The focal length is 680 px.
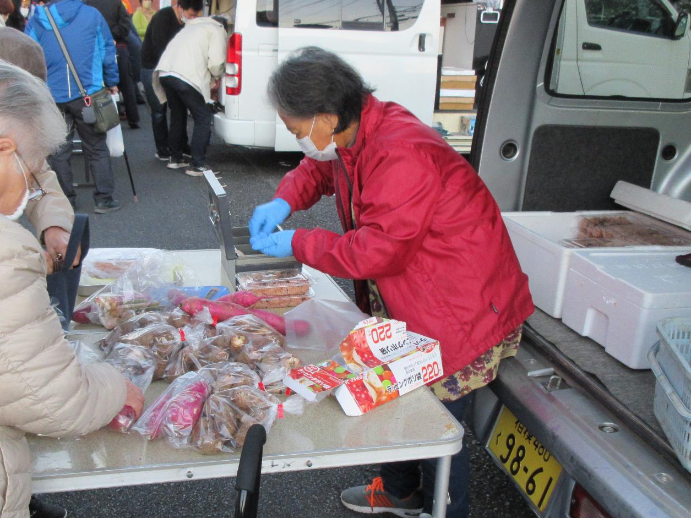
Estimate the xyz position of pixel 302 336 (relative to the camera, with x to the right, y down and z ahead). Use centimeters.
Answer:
(-14, 24, 209)

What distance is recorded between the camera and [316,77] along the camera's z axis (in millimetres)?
2022

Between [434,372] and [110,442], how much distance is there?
85 cm

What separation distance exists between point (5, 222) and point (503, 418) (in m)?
1.69

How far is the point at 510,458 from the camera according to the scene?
7.30 feet

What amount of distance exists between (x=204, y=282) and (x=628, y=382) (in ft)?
4.85

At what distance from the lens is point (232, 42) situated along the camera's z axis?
21.8 ft

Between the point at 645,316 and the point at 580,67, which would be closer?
the point at 645,316

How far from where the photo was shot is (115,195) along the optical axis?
6.63 m

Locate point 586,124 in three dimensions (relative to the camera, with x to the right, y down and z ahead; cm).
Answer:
(102, -57, 303)

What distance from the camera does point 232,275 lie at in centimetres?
226

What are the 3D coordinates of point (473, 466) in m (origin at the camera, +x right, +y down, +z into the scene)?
(0.55, 0.91, 3.02)

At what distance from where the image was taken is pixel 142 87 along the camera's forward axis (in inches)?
426

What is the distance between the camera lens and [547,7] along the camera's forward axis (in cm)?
265

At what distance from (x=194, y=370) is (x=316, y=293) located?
2.45 ft

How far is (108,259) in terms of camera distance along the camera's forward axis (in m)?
2.60

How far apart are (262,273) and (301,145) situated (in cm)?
46

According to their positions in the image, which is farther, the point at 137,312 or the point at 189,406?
the point at 137,312

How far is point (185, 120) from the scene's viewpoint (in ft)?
24.8

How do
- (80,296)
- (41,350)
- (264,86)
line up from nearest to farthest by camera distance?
(41,350) < (80,296) < (264,86)

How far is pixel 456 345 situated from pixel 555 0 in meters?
1.44

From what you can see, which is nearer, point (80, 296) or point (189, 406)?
point (189, 406)

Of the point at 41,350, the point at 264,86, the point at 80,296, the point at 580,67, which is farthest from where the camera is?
the point at 264,86
